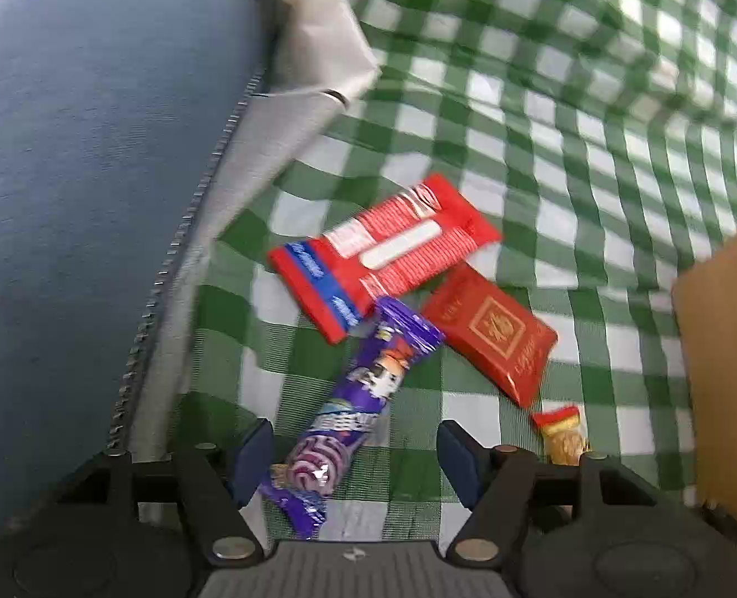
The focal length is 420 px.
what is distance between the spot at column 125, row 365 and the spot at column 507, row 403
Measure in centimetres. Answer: 19.1 cm
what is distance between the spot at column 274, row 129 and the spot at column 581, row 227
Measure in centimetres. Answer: 23.4 cm
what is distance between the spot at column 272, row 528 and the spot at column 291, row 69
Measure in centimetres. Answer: 31.2 cm
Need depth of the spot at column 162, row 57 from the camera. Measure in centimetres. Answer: 14.7 cm
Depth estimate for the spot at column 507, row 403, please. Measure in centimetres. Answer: 21.2 cm
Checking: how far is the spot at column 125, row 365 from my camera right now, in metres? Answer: 0.150 m
